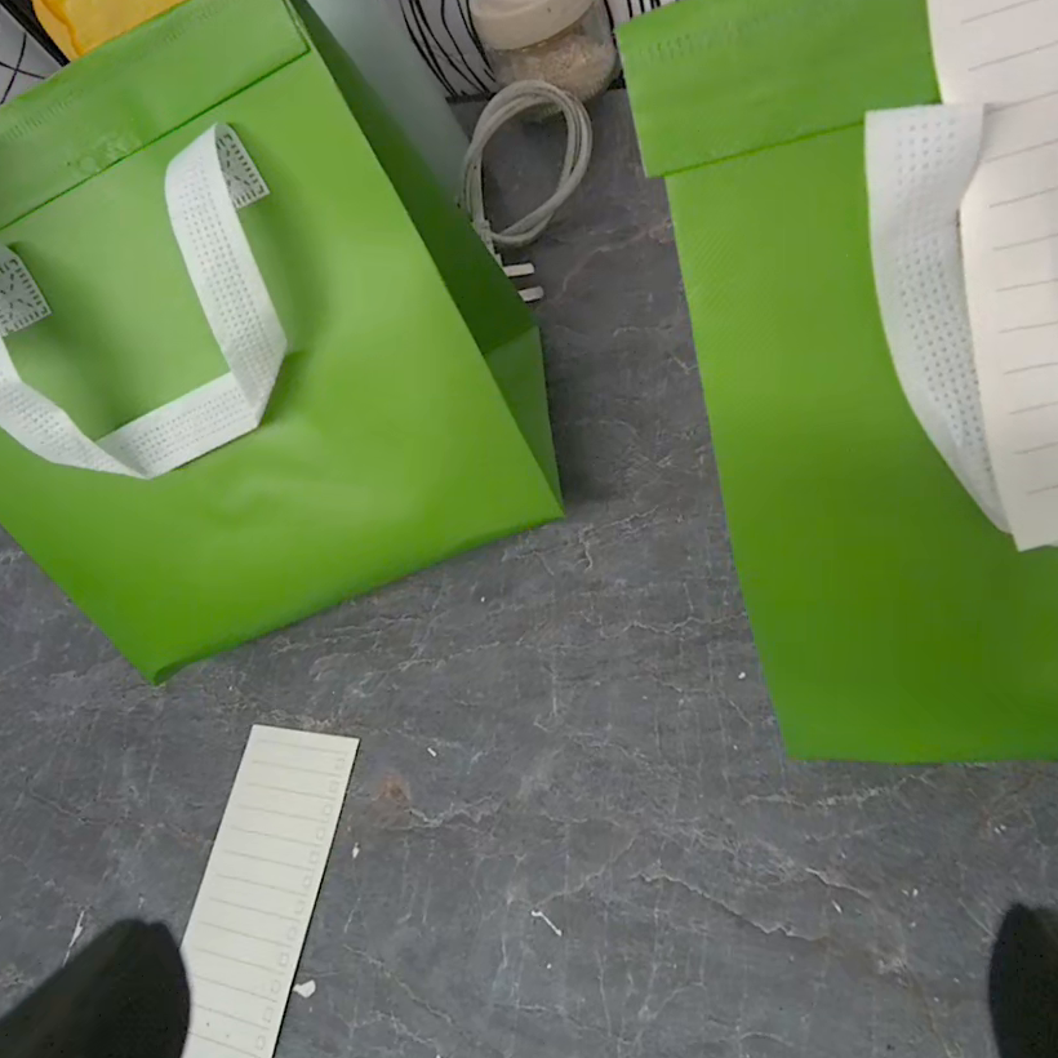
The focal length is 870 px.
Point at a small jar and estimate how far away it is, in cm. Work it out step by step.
Pixel: (537, 0)
Edges: (489, 51), (605, 9)
Size in the image = sqrt((605 - 489)^2 + (51 - 9)^2) = 123 px
Physical size ≈ 8.0 cm
Depth = focal length * physical size / size in the image = 870 * 8.0 / 123 = 56.6 cm
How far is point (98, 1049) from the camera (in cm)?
7.9
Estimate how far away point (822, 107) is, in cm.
20.3
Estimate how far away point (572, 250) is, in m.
0.527
